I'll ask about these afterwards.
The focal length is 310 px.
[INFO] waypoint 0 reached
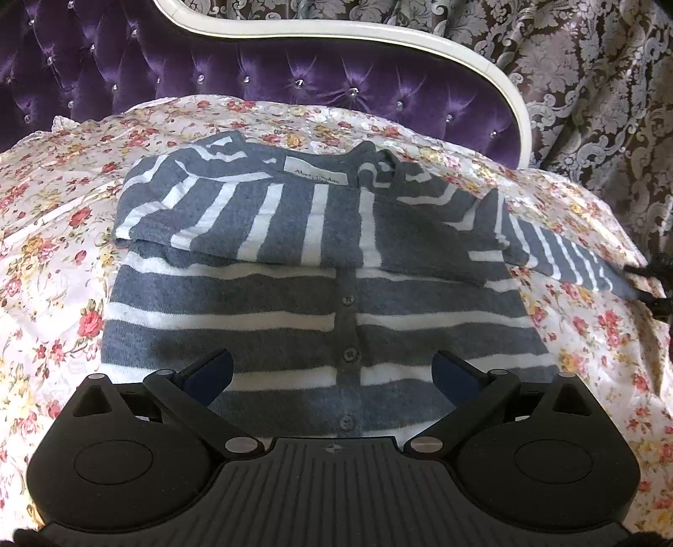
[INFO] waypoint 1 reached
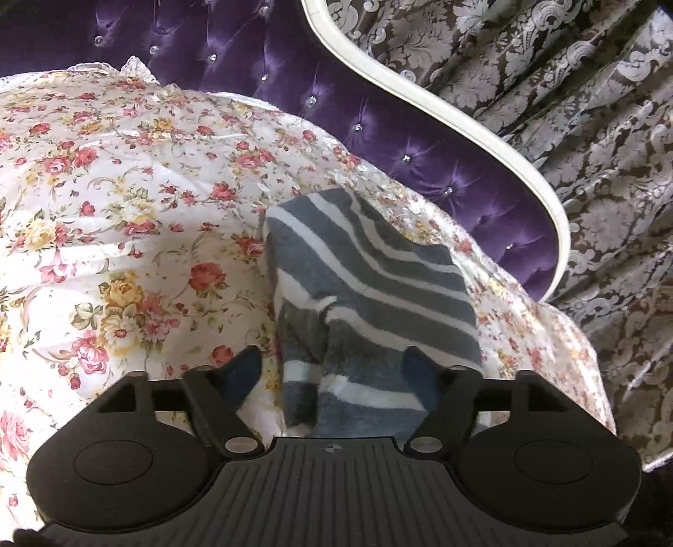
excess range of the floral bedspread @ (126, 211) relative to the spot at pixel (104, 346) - 5.4 centimetres.
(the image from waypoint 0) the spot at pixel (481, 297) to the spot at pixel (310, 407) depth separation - 7.1 centimetres.
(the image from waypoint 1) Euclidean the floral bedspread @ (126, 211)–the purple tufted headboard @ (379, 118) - 41.3 centimetres.
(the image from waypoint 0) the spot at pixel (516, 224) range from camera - 33.3 centimetres.
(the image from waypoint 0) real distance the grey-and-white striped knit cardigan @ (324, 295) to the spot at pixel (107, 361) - 14.1 centimetres.
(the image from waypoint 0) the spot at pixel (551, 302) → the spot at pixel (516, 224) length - 12.0 centimetres.
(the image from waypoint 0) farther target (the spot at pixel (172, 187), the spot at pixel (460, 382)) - The spot at pixel (172, 187).
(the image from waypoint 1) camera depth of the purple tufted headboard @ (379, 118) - 46.0 centimetres.
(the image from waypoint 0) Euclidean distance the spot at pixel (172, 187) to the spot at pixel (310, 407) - 20.6 centimetres.
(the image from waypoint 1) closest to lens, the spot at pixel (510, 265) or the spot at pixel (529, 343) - The spot at pixel (529, 343).
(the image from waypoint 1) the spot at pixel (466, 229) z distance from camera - 53.6 centimetres.
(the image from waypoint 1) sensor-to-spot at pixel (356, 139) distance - 48.0 centimetres.
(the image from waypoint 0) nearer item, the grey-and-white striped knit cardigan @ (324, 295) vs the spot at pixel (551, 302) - The grey-and-white striped knit cardigan @ (324, 295).
